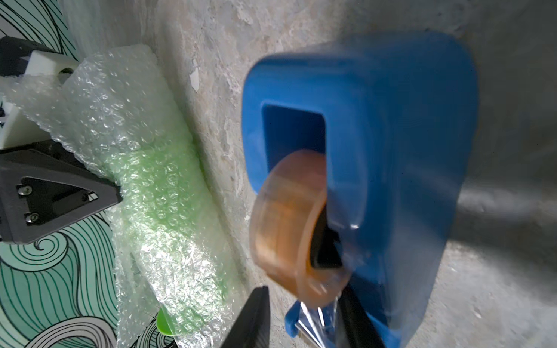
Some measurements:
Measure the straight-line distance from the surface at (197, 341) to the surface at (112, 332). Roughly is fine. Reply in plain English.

Approximately 66 cm.

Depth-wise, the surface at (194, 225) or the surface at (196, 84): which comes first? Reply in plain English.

Should be the surface at (196, 84).

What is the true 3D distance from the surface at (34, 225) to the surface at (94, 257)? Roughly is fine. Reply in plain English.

Roughly 58 cm in a straight line.

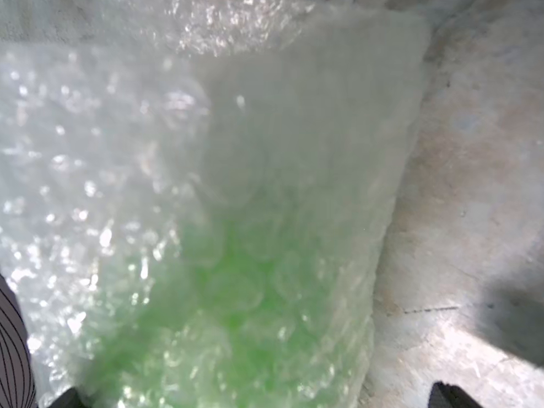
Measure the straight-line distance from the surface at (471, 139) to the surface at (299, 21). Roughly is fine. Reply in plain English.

Approximately 6 cm.

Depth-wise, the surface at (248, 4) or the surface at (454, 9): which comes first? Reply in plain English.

Should be the surface at (454, 9).

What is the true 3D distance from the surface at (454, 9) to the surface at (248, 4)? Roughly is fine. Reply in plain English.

Roughly 6 cm in a straight line.

